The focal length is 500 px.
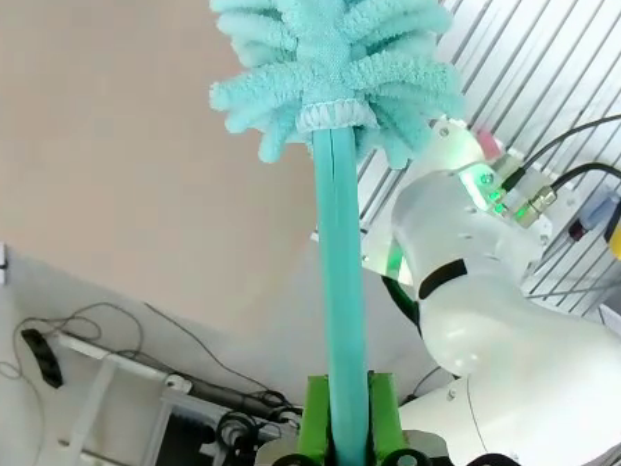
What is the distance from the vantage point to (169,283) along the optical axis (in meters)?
0.576

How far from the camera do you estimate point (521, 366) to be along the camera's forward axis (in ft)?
1.159

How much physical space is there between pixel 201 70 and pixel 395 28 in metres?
0.359

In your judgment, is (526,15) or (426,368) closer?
(526,15)

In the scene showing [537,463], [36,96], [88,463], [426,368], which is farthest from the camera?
[88,463]

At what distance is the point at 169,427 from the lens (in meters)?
1.842

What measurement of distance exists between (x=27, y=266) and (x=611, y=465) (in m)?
2.884

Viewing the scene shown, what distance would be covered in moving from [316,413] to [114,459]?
2.796 meters

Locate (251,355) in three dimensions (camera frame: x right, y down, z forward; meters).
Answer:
(-0.227, 0.468, 1.881)

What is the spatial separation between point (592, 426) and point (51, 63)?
22.21 inches

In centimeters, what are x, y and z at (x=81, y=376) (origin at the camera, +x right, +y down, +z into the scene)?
(-104.0, 63.6, 205.0)

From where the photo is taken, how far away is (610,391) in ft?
0.994

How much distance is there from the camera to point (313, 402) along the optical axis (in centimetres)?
12.7

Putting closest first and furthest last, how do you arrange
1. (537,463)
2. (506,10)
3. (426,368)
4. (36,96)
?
1. (537,463)
2. (36,96)
3. (506,10)
4. (426,368)

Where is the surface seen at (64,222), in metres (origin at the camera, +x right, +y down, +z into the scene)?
(-0.285, -0.015, 0.536)

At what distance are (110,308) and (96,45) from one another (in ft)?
5.128

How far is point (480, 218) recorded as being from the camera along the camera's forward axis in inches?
21.33

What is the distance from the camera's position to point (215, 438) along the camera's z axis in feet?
5.983

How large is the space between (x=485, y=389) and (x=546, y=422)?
59 millimetres

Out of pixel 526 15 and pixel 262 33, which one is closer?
pixel 262 33

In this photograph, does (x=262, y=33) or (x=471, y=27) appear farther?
(x=471, y=27)

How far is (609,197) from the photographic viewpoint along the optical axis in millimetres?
617

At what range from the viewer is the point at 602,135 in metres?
0.577
